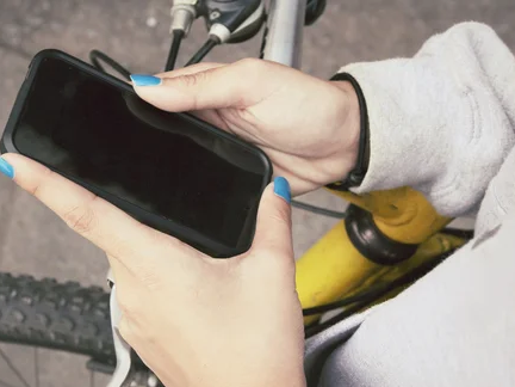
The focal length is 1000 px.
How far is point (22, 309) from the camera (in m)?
0.631
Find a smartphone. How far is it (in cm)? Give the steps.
Pixel: (138, 153)
Edge pixels: (19, 91), (255, 217)
Apparent span = √((255 − 19)² + (217 − 91)²) = 268 px
Physical span ≈ 13.8 cm
Depth = focal length × physical span / apparent span = 1000 × 13.8 / 268 = 51.5 cm
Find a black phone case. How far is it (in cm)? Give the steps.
Pixel: (124, 204)
Edge pixels: (22, 85), (253, 238)
Apparent span = √((253 − 22)² + (238 − 85)²) = 277 px
Physical span ≈ 14.2 cm
Depth = focal length × physical span / apparent span = 1000 × 14.2 / 277 = 51.3 cm
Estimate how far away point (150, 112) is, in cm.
52.4
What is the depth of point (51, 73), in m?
0.507
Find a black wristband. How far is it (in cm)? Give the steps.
Pixel: (363, 140)
Edge pixels: (354, 78), (354, 186)
Apparent span = 186 − 78 = 108 px
Physical span ≈ 5.9 cm
Depth = focal length × physical span / apparent span = 1000 × 5.9 / 108 = 54.6 cm
